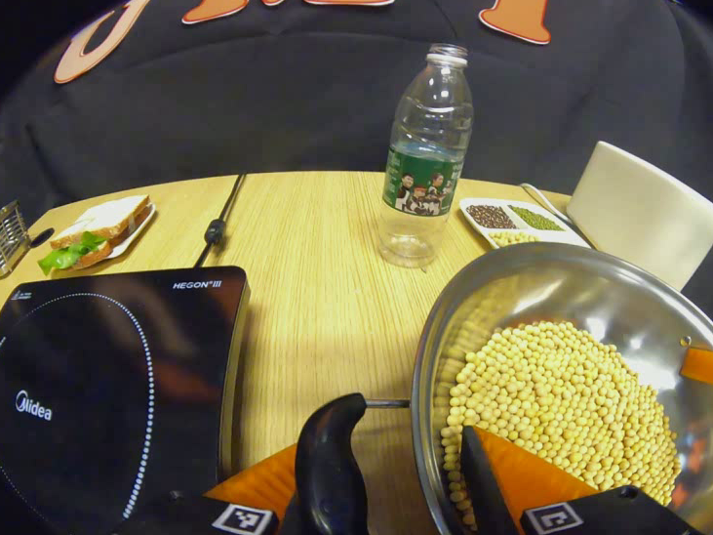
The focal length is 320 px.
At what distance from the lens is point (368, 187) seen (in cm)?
43.7

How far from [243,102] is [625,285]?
575 millimetres

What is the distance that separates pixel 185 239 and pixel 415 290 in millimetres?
251

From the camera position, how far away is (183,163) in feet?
1.62

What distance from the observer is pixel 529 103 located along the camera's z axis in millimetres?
396

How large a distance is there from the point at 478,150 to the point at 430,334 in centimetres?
48.9

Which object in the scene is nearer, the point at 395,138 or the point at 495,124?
the point at 395,138

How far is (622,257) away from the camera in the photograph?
0.936 feet

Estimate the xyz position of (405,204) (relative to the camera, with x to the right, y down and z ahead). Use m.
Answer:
(0.039, -0.059, 0.247)

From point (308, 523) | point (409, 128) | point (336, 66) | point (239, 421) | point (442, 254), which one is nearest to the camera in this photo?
point (308, 523)

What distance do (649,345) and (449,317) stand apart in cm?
19.3

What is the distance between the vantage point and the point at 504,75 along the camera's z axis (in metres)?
0.35

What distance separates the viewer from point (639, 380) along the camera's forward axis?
14.9 cm

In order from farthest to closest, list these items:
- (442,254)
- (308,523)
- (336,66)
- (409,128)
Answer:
(336,66) → (442,254) → (409,128) → (308,523)

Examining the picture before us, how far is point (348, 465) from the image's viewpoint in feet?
0.27

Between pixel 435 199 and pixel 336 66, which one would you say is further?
pixel 336 66

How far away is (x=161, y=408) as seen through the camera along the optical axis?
10.9 centimetres

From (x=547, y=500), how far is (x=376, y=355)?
0.15 metres

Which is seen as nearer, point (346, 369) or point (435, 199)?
point (346, 369)

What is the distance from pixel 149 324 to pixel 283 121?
44.5 centimetres

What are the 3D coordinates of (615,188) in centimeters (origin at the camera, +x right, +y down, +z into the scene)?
(33.1, -13.1, 29.2)

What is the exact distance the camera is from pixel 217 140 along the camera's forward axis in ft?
1.56

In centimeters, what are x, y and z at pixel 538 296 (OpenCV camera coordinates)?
(13.0, 2.1, 19.5)
